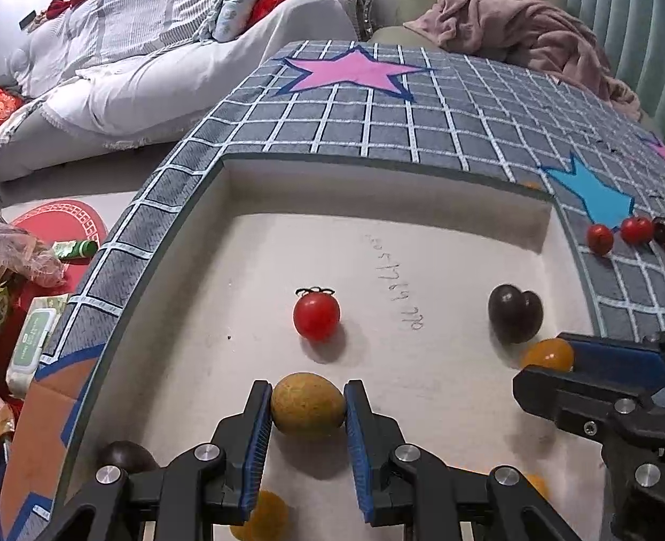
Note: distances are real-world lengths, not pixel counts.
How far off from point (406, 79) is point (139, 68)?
1.042 meters

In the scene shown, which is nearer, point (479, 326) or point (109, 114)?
point (479, 326)

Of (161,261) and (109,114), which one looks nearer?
(161,261)

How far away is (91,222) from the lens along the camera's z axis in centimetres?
51.1

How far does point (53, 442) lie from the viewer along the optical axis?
0.107m

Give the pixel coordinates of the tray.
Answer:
(385, 165)

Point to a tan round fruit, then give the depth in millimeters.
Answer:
[308,406], 98 millimeters

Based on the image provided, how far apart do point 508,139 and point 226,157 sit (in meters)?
0.253

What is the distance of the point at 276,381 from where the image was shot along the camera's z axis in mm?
133

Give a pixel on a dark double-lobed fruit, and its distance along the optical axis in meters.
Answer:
(516,312), 0.128 meters

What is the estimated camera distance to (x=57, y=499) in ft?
0.223

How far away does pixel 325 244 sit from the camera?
181 mm

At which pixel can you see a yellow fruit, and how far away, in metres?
(264,520), 0.083 metres

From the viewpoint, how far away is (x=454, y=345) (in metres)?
0.142

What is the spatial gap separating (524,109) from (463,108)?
10.3 centimetres

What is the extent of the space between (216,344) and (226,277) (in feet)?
0.130

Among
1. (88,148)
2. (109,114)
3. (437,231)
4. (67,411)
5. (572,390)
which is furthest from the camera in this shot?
(88,148)

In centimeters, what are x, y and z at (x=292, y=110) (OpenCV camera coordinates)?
(-3.6, -15.8, 29.6)

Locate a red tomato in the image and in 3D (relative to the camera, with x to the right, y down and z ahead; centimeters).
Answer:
(316, 316), at (-0.6, 1.9, 13.4)

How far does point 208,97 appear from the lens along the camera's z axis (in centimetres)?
87.1

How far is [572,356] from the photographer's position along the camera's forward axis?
0.328ft

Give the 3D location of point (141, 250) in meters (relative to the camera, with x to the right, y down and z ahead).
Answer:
(-0.122, -0.015, 0.186)
